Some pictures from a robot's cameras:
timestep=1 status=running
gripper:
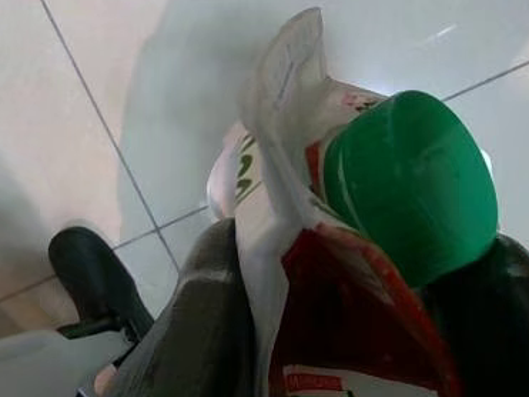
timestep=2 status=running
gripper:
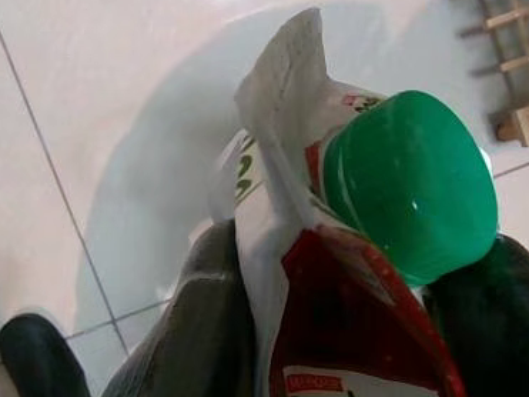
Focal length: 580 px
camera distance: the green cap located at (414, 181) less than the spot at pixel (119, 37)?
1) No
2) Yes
2) Yes
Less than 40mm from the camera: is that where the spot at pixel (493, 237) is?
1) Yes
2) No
2) No
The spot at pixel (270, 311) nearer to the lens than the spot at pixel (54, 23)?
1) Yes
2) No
1) Yes
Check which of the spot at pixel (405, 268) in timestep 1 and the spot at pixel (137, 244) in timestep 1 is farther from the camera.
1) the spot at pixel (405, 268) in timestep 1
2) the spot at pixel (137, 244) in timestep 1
2) the spot at pixel (137, 244) in timestep 1
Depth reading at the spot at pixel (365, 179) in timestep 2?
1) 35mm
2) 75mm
2) 75mm
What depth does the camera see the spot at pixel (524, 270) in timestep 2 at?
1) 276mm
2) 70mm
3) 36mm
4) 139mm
2) 70mm
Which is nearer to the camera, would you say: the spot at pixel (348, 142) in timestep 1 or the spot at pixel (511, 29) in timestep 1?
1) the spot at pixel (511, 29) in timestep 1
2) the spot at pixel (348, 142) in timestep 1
2) the spot at pixel (348, 142) in timestep 1
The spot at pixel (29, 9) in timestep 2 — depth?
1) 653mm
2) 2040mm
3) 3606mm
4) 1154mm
1) 653mm
